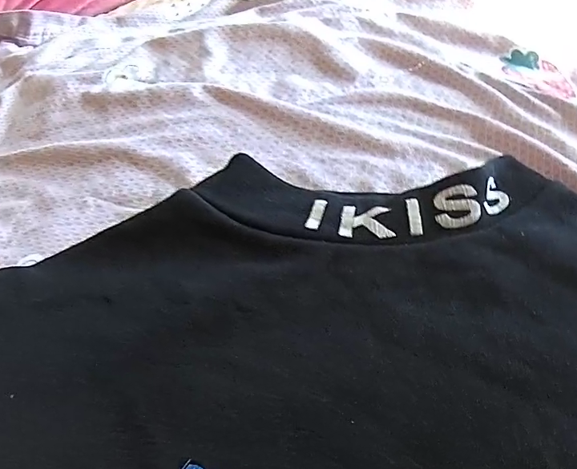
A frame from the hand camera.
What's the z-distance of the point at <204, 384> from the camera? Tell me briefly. 159 millimetres.
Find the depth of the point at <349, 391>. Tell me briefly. That's 153 millimetres.
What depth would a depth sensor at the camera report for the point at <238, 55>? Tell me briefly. The depth is 342 millimetres.
